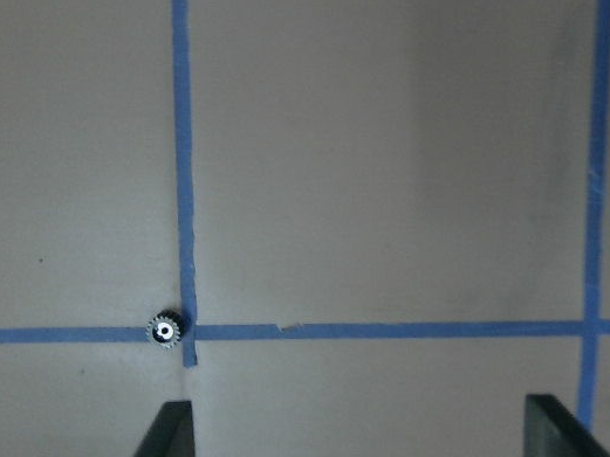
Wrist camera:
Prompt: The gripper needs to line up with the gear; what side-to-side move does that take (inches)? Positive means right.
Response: -4.1

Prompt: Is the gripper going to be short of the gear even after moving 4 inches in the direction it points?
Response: Yes

